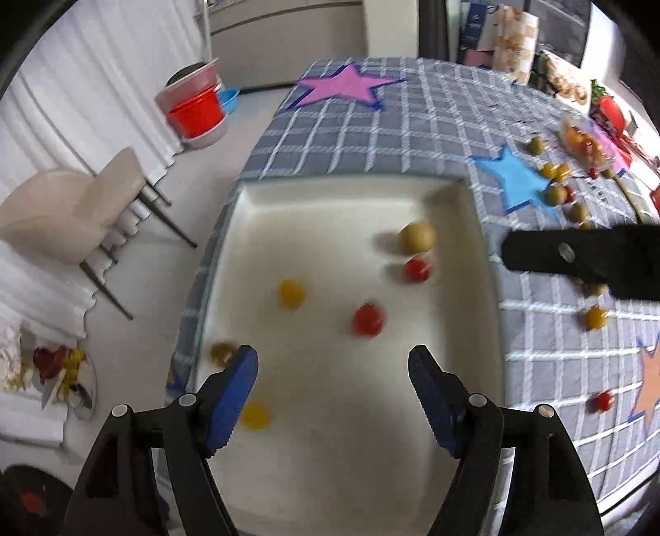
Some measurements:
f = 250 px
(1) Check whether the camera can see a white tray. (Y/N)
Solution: Y
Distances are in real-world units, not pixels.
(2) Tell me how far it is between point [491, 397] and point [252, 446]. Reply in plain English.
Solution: Looks like 17.4 centimetres.
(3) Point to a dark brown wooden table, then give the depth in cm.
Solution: I can't answer that: there isn't a dark brown wooden table in the photo.
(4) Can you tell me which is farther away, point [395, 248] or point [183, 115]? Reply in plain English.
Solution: Point [183, 115], by depth.
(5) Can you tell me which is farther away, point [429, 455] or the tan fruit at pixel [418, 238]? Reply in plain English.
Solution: The more distant is the tan fruit at pixel [418, 238].
